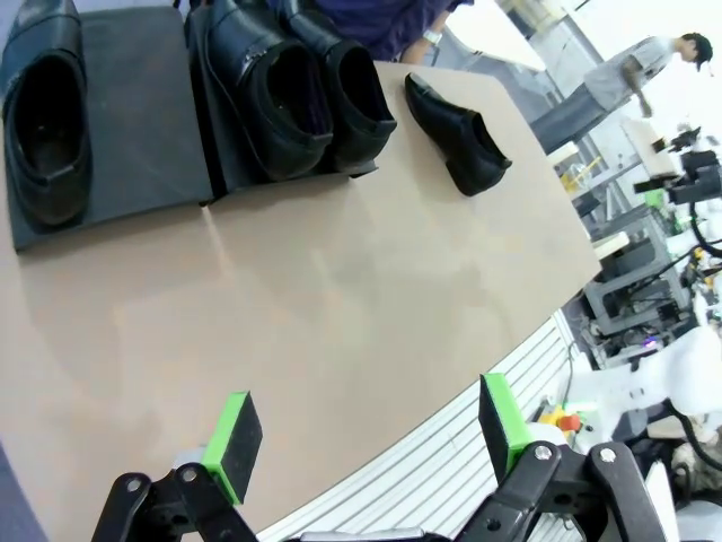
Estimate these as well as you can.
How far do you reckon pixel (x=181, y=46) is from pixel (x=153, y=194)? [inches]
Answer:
7.1 in.
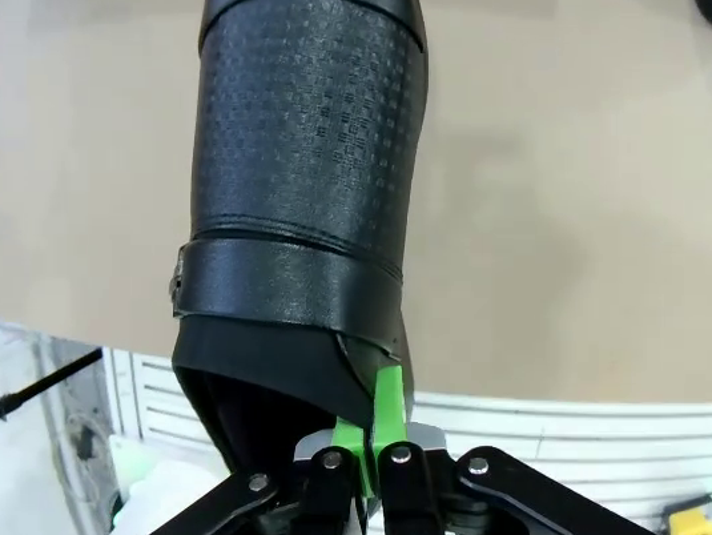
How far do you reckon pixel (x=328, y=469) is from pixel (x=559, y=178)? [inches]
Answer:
10.5 in.
